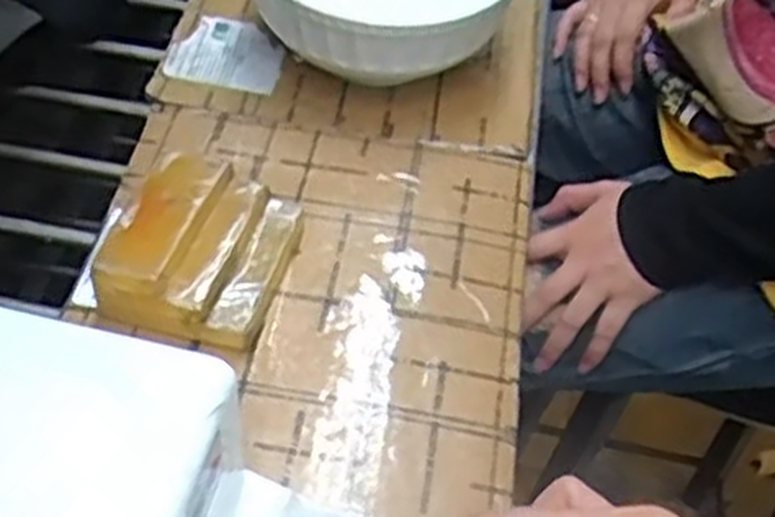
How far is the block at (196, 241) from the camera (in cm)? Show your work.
Opposite edges: (227, 164), (151, 333)
Physical span ≈ 9.7 cm
Span in the image = √((227 - 151)² + (333 - 164)²) = 185 px
Focal length ≈ 990 px
Distance = focal length · physical span / span in the image = 990 · 9.7 / 185 = 51.9 cm
